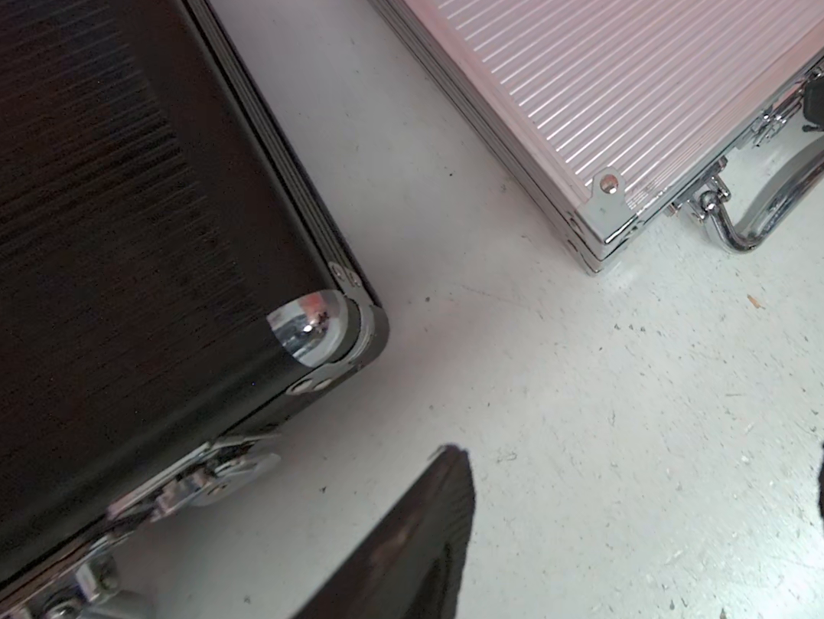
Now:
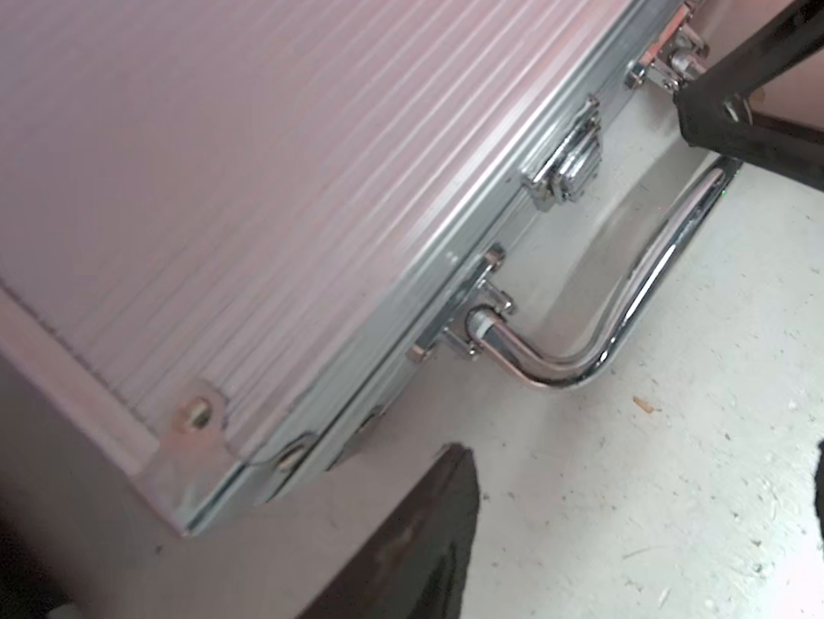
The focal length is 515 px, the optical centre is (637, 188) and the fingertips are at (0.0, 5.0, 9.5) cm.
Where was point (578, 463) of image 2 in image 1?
[705, 325]
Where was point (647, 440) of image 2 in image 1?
[753, 324]
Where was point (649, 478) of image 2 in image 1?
[750, 349]
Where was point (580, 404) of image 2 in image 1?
[711, 288]
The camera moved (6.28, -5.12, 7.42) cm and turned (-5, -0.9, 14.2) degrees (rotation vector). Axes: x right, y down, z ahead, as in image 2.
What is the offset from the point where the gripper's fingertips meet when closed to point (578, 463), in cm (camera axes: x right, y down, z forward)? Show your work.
Match in image 1: (705, 325)
Lens distortion: small
Without the rotation = (705, 325) rotated by (5, 0.9, -14.2) degrees = (738, 257)
Disparity in y = 257 - 463 = -206 px
Pixels from centre = 257 - 188 = 69 px
Depth = (focal length * move down - pixels from centre * move ahead) / disparity = (515 * (-5.12) - 69 * 7.42) / (-206) = (-2636.8 - 511.98) / (-206) = -3148.78 / (-206) = 15.3 cm
Right of the camera: about -1.7 cm
Down from the camera: about 7.6 cm
From the fingertips = (right, down, depth) - fingertips = (-1.7, 7.6, 15.3) - (0.0, 5.0, 9.5) = (-1.7, 2.6, 5.8) cm
Between the fingers? no
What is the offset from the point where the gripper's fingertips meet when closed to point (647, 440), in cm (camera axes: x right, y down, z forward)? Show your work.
Match in image 1: (753, 324)
Lens distortion: small
Without the rotation = (753, 324) rotated by (5, 0.9, -14.2) degrees = (783, 245)
Disparity in y = 245 - 440 = -195 px
Pixels from centre = 245 - 188 = 57 px
Depth = (focal length * move down - pixels from centre * move ahead) / disparity = (515 * (-5.12) - 57 * 7.42) / (-195) = (-2636.8 - 422.94) / (-195) = -3059.74 / (-195) = 15.7 cm
Right of the camera: about 0.3 cm
Down from the camera: about 7.2 cm
From the fingertips = (right, down, depth) - fingertips = (0.3, 7.2, 15.7) - (0.0, 5.0, 9.5) = (0.3, 2.2, 6.2) cm
Between the fingers? no
